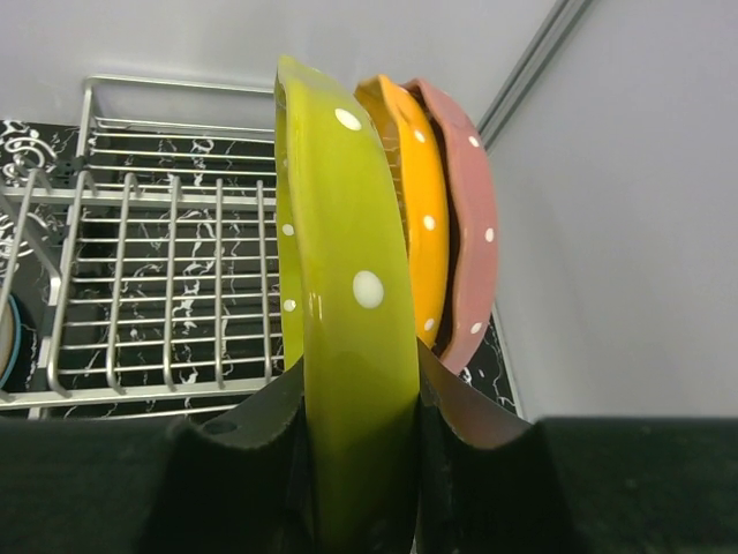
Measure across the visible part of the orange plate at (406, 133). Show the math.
Actual size ≈ 12.3 cm
Edge pixels: (385, 76), (443, 303)
Size in the image = sqrt((443 - 385)^2 + (303 - 76)^2) = 234 px
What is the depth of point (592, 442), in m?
0.033
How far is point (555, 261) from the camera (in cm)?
54.6
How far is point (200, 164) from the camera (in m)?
0.595
